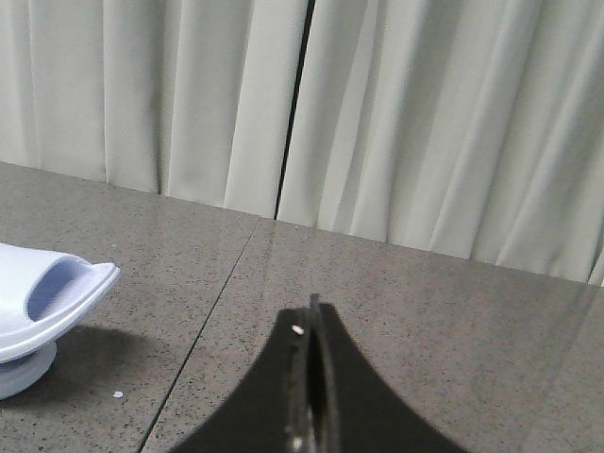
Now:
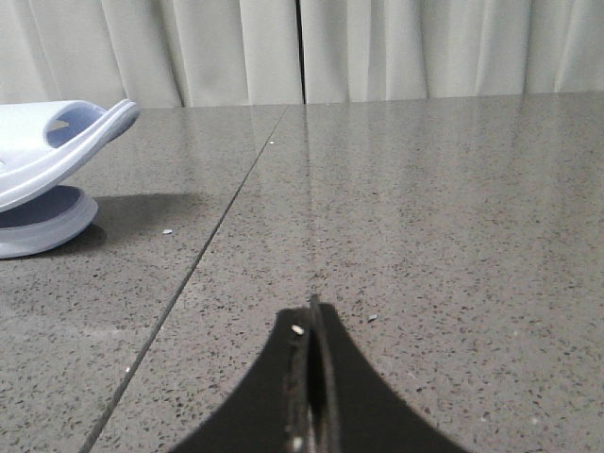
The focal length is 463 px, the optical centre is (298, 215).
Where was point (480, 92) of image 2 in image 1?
[433, 248]
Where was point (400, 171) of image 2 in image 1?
hidden
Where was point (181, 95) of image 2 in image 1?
[160, 183]
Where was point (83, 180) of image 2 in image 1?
hidden
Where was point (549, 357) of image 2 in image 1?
out of view
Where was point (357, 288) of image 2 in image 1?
out of view
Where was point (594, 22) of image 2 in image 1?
[539, 215]
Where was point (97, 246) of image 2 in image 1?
[47, 402]
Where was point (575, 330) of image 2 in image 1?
out of view
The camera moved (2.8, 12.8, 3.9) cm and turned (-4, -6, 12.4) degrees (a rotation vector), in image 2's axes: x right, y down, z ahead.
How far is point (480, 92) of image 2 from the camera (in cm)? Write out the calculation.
Match in image 1: (433, 248)
Lens distortion: small
Without the rotation = (433, 248) rotated by (4, 6, -12.4) degrees = (488, 180)
Shift in y = 180 - 92 = 88 px
Pixels from centre = 180 - 215 = -35 px
Depth = (focal length * move down - pixels from centre * move ahead) / shift = (463 * 12.8 - (-35) * 3.9) / 88 = (5926.4 - (-136.5)) / 88 = 6062.9 / 88 = 68.9 cm
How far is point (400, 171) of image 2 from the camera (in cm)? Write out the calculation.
Match in image 1: hidden, so can't triangulate
Depth by eye ≈ 44.6 cm
